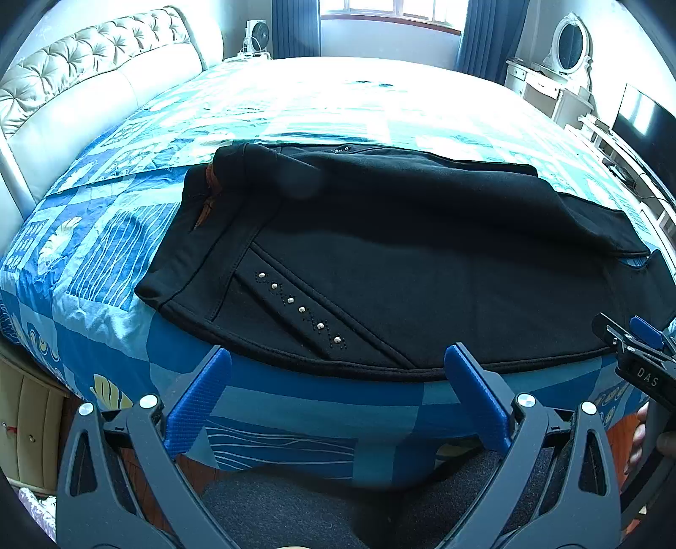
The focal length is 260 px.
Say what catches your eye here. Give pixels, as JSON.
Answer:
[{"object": "blue patterned quilt", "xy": [110, 236]}, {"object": "tufted cream headboard", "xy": [85, 80]}]

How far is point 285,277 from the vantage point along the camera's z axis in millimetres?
217

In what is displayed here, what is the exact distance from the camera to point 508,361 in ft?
0.577

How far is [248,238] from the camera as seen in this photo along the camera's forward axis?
0.241 metres

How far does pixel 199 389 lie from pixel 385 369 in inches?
5.14

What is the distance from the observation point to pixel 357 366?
0.577 feet

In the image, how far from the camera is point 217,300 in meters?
0.203

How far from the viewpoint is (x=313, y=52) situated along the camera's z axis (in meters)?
2.081

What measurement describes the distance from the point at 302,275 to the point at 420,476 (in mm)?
242

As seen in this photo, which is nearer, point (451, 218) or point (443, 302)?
point (443, 302)

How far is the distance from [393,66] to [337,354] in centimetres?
141.5

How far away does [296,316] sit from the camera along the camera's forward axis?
19.7 centimetres

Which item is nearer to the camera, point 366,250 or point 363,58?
point 366,250

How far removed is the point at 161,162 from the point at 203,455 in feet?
1.615

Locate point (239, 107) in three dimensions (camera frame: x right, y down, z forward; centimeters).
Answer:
(-25.7, -43.3, 54.2)

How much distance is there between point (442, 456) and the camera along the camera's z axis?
8.06 inches

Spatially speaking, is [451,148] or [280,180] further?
[451,148]

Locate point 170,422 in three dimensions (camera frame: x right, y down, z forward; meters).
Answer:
(-0.052, 0.046, 0.058)
